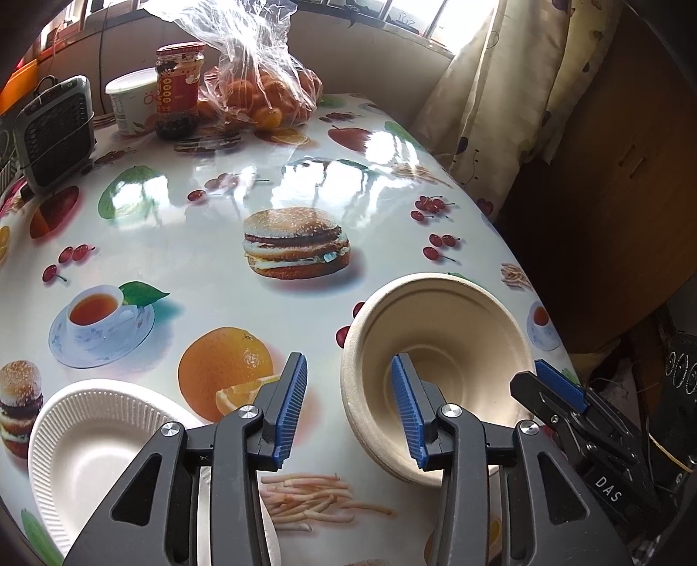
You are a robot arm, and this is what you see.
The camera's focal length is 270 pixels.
From where the picture was taken, the spot at pixel (465, 288) is about 164mm away.
From where the picture was taken, the spot at pixel (416, 329) is about 172mm away.
From where the picture was taken, the spot at pixel (428, 284) is about 162mm away.
From where the picture was taken, the spot at pixel (425, 429) is about 70mm away.
From where the picture was taken, the spot at pixel (184, 237) is about 194mm away.
From where the picture was taken, the spot at pixel (424, 284) is about 161mm away.
In camera coordinates, the spot at pixel (250, 281) has a depth of 194mm.
Measured in 3D, the distance from the spot at pixel (424, 284) to the spot at pixel (428, 284) is 3mm.
